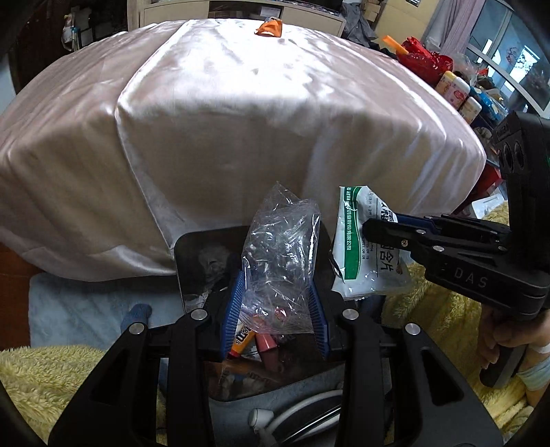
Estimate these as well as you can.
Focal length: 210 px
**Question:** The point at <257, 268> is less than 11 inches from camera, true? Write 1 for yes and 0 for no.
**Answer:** 1

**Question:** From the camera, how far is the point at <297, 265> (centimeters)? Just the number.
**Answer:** 12.0

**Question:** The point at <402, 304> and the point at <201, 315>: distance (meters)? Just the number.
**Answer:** 0.409

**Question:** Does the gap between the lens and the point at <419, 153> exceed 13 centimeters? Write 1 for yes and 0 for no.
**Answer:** 1

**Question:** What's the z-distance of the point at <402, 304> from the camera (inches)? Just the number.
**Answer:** 13.5

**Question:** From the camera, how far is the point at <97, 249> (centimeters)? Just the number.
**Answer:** 20.6

